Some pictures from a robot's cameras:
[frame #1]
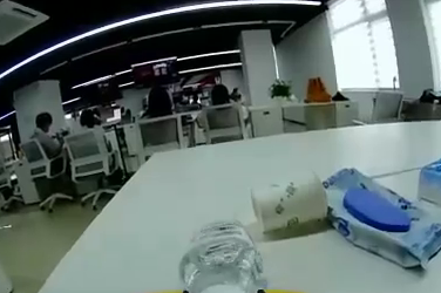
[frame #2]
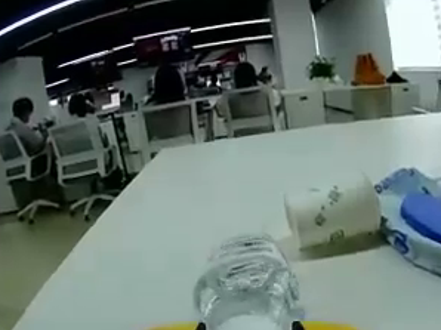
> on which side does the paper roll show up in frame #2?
right
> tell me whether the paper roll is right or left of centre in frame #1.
right
